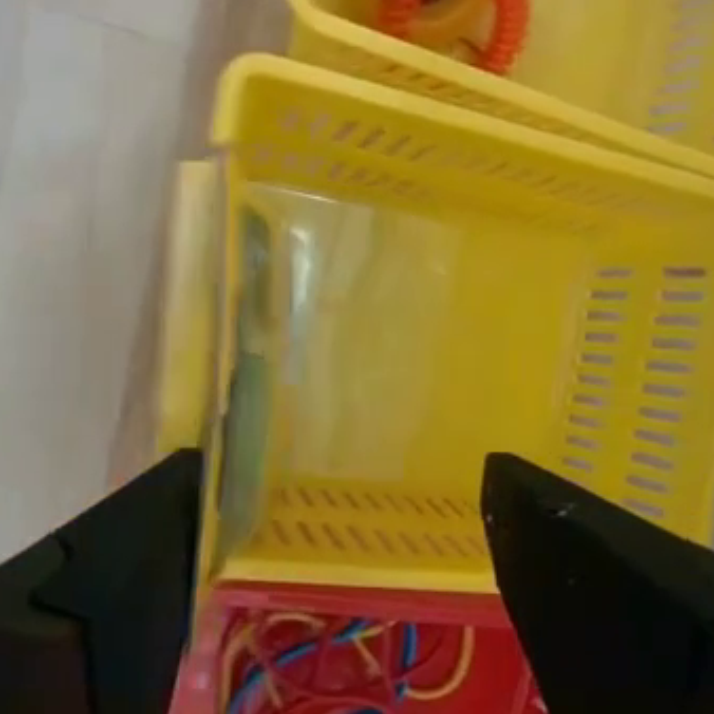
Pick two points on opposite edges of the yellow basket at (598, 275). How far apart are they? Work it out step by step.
Real span ≈ 11.3 cm
Edge pixels: (477, 590), (491, 119)
Span in pixels = sqrt((491 - 477)^2 + (590 - 119)^2) = 471 px
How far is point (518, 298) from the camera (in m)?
0.227
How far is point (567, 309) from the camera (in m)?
0.232
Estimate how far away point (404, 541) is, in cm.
18.2
